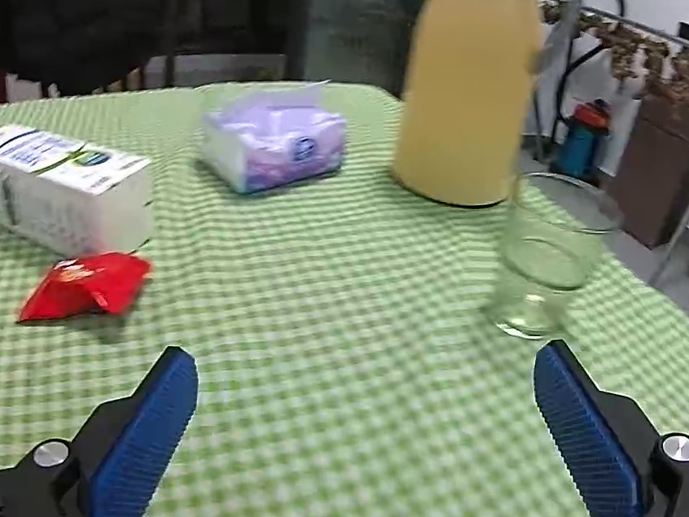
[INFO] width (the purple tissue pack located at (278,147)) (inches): 4
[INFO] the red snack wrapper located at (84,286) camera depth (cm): 30
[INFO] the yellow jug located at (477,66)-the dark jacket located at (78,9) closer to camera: yellow jug
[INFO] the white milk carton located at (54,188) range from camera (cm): 33
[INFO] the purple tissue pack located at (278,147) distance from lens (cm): 48
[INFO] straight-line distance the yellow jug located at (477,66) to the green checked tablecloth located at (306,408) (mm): 352
